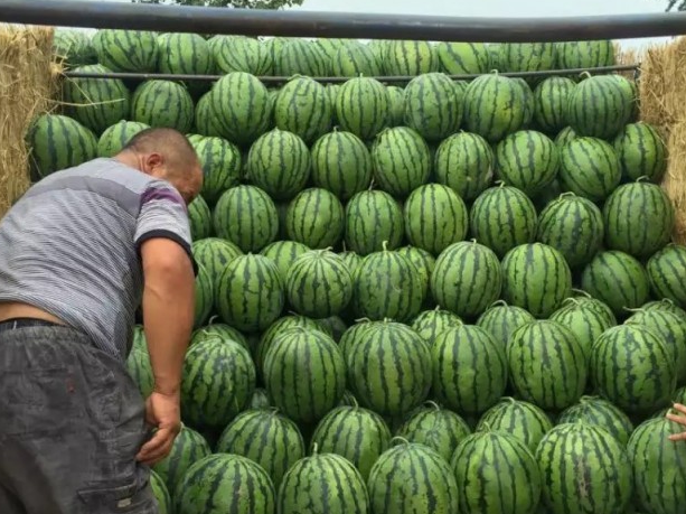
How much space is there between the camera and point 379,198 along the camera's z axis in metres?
4.39

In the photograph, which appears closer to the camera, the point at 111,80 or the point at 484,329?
the point at 484,329

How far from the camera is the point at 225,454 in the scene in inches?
121

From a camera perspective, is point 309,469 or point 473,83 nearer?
point 309,469

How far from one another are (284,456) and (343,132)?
196cm

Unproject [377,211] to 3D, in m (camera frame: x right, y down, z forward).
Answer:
(0.18, -0.24, 4.34)

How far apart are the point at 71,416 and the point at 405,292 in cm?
208

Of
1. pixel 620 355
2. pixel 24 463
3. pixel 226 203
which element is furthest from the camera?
pixel 226 203

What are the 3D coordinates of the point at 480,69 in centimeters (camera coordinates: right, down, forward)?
(85, -115, 508)

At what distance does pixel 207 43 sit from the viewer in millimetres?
4999

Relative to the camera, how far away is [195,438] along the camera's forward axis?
321 cm

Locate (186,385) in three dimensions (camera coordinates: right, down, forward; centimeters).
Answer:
(-64, 53, 337)

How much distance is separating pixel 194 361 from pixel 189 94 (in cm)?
199

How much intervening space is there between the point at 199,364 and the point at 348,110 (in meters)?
1.89

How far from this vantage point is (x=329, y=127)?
470cm

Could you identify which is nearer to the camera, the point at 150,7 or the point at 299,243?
the point at 150,7

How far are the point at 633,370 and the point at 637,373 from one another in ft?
0.06

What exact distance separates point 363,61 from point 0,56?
7.07 feet

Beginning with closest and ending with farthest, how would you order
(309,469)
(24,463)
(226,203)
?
(24,463), (309,469), (226,203)

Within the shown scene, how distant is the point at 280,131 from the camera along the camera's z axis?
447 centimetres

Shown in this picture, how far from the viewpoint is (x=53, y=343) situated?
2.17 m

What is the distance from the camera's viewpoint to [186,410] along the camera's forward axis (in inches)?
133

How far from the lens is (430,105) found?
4.64m
